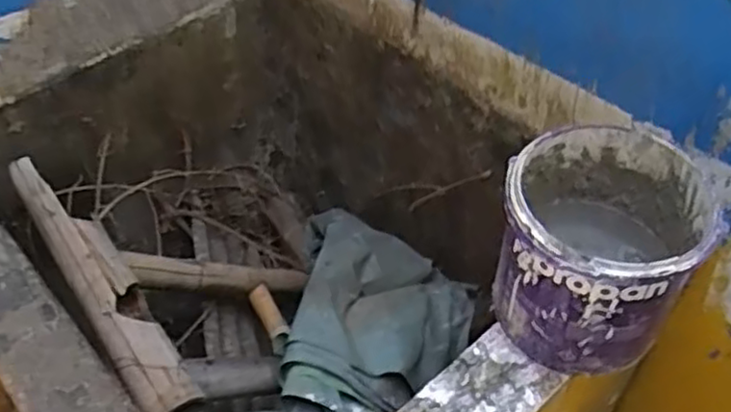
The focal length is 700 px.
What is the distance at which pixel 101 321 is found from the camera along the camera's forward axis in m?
0.891

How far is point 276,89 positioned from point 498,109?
1.893ft

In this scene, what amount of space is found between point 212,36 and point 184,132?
7.18 inches

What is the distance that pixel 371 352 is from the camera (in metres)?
1.047

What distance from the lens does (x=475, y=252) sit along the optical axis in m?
1.331

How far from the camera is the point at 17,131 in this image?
1085 millimetres

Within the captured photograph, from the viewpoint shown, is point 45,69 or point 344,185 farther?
point 344,185

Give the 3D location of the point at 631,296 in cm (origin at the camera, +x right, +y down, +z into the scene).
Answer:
(23.3, 8.0, 61.6)

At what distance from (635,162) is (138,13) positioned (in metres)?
0.798

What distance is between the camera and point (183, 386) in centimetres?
83.8

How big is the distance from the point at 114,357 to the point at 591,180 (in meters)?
0.602

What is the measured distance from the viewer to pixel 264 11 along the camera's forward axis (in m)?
1.292

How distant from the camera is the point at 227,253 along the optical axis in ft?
4.852

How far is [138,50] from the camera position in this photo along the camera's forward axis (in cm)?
115.8

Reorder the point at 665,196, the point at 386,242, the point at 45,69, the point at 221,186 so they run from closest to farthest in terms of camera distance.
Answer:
1. the point at 665,196
2. the point at 45,69
3. the point at 386,242
4. the point at 221,186

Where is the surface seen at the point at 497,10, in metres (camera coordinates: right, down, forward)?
(0.174, -0.258, 0.925)

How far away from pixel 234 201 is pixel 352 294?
1.758ft

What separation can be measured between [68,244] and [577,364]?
68.0 centimetres

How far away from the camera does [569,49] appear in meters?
0.884

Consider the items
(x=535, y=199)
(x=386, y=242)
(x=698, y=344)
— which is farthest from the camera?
(x=386, y=242)

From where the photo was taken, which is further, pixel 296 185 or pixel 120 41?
pixel 296 185

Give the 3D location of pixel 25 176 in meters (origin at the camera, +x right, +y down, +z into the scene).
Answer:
(-0.506, -0.044, 1.043)

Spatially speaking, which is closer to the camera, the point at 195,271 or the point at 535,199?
the point at 535,199
